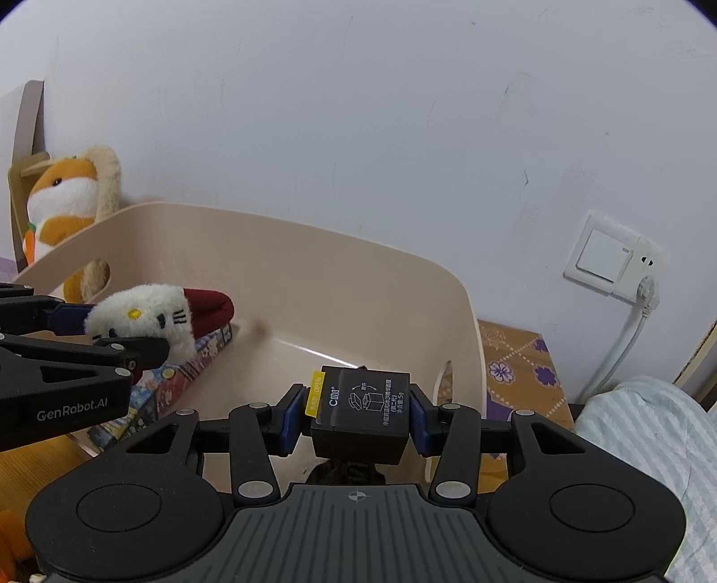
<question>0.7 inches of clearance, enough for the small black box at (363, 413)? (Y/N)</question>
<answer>N</answer>
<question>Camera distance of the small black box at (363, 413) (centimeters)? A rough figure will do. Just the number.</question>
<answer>12</answer>
